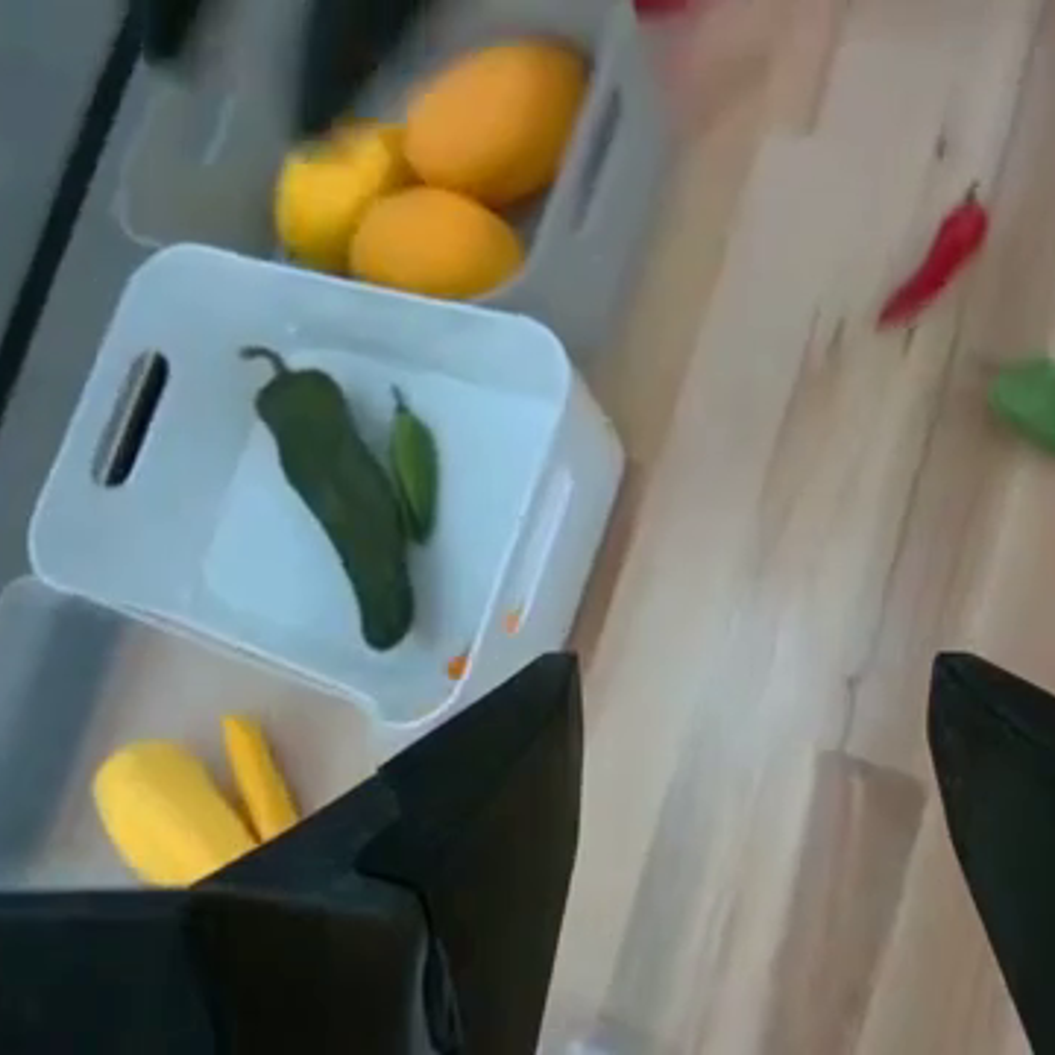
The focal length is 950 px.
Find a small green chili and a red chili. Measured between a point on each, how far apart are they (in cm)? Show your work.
Small green chili: at (417, 464), depth ≈ 39.0 cm
Red chili: at (939, 259), depth ≈ 35.0 cm
Offset in the image plane ≈ 21.6 cm
Depth offset = 39.0 − 35.0 = 4.0 cm
Distance = √(offset in the image plane² + depth offset²) = √(21.6² + 4.0²) = 22.0 cm
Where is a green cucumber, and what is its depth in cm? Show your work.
Location: (341, 485)
Edge pixels: (306, 505), (383, 469)
Size in pixels = √((383 − 306)² + (505 − 469)²) = 85 px
Real size ≈ 3.4 cm
Distance from the camera = focal length × real size ÷ size in pixels = 950 × 3.4 ÷ 85 = 38.0 cm
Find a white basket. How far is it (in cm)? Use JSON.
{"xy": [490, 441], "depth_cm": 39.5}
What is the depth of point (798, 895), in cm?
32.8
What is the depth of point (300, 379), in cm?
38.9
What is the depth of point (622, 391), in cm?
38.8
